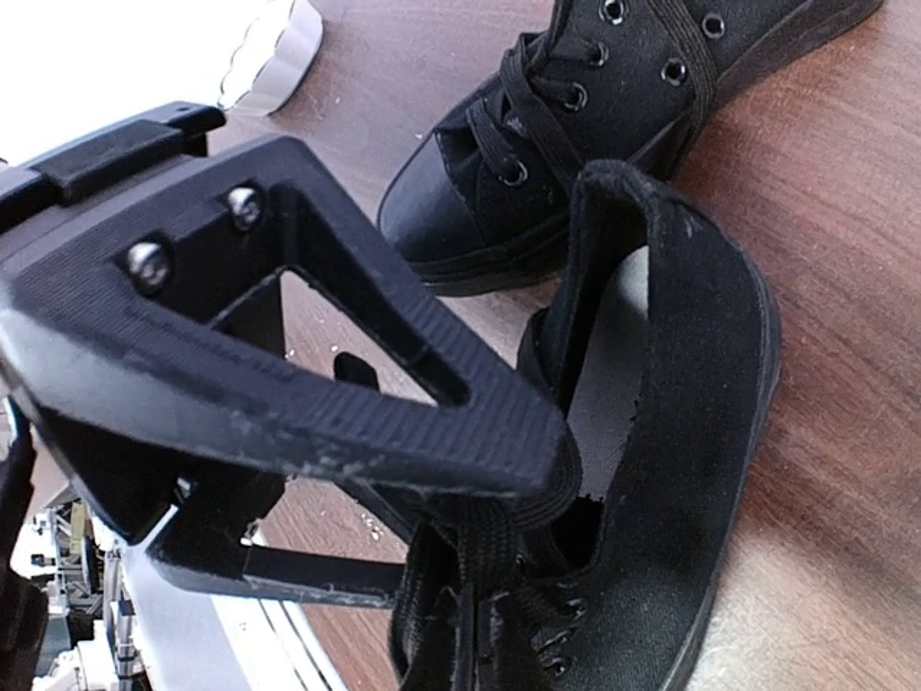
Compared with the white bowl at x=279, y=46, is the shoe at x=625, y=78 further right or left in the photo? -> right
Imagine the robot picked up the white bowl at x=279, y=46 and placed it at the shoe at x=625, y=78. Would it have moved the object closer to the camera or farther from the camera? -> closer
Should the gripper move down or up in the image if it needs to back off from the shoe at x=625, y=78? -> down
